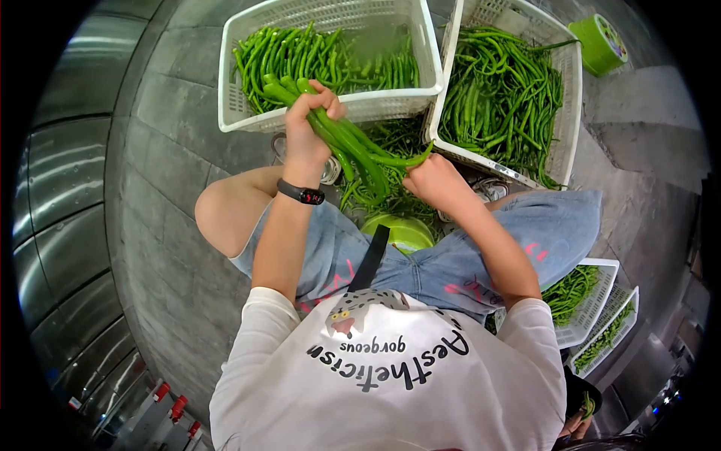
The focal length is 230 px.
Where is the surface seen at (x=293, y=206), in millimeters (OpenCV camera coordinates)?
(-96, -33, 294)

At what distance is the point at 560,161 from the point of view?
16.47 inches

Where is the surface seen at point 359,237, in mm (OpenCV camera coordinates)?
(-13, 11, 470)

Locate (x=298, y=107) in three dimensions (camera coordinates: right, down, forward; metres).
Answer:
(-0.076, -0.141, 0.226)

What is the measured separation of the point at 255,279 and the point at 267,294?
4.1 centimetres

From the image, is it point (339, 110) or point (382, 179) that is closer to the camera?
point (339, 110)

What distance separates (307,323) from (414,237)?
1.239 feet

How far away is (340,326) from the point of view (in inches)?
10.98

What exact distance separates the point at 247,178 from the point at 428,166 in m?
0.314

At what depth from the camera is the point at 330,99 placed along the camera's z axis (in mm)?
249

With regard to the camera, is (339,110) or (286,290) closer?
(339,110)

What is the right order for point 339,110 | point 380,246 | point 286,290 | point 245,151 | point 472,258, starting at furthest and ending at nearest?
point 245,151 → point 380,246 → point 472,258 → point 286,290 → point 339,110

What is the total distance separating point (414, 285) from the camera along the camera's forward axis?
0.398m

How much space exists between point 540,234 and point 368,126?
575mm

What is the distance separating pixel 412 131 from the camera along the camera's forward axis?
0.669 metres

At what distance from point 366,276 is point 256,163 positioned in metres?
0.628

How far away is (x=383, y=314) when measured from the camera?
0.910 feet

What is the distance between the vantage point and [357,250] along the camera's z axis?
0.442 m

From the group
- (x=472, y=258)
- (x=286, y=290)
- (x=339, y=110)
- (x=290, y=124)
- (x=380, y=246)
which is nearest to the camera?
(x=290, y=124)

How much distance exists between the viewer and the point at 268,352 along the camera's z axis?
0.229 meters

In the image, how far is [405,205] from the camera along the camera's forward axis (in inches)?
27.60

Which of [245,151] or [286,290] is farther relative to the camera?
[245,151]

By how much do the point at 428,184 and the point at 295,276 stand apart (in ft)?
0.781
